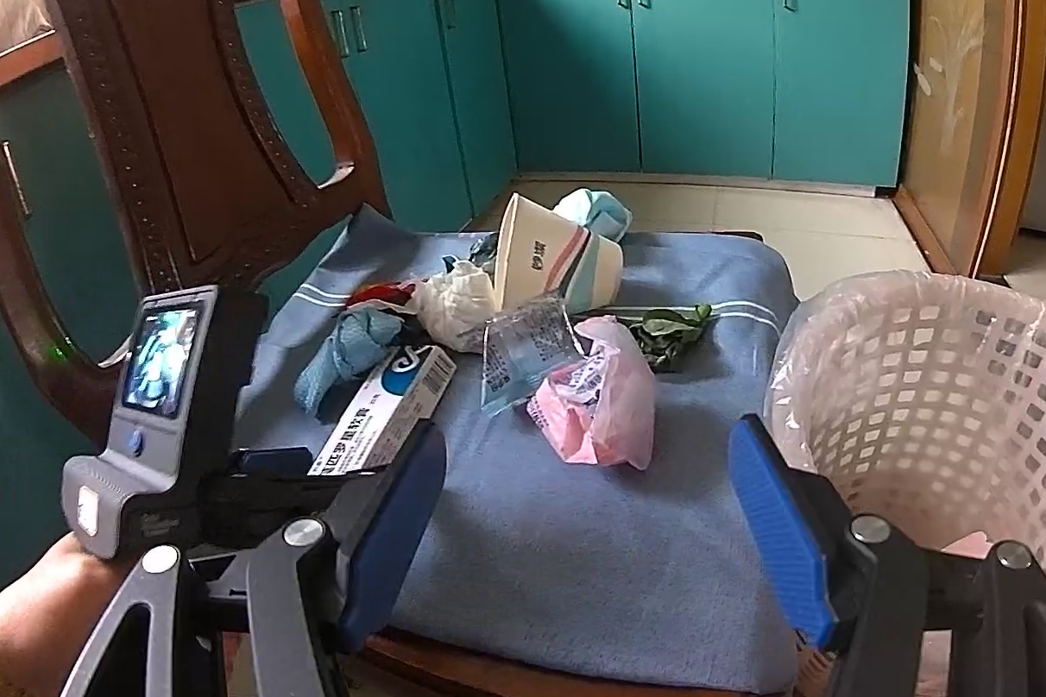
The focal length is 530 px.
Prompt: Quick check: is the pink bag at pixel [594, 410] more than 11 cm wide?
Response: no

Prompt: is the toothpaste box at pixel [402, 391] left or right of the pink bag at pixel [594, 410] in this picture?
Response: left

